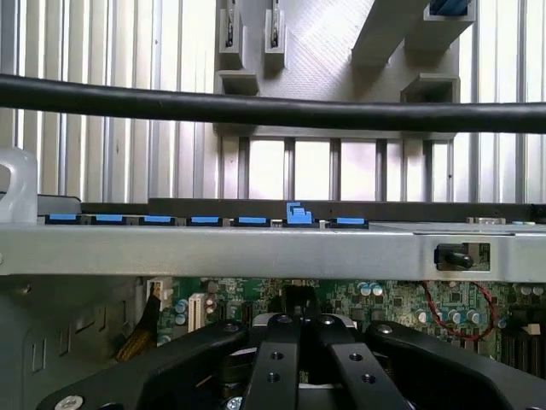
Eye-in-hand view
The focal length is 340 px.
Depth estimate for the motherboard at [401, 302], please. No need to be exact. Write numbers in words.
twenty-seven centimetres
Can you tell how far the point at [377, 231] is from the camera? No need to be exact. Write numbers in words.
twelve centimetres
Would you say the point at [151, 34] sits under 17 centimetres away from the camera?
no
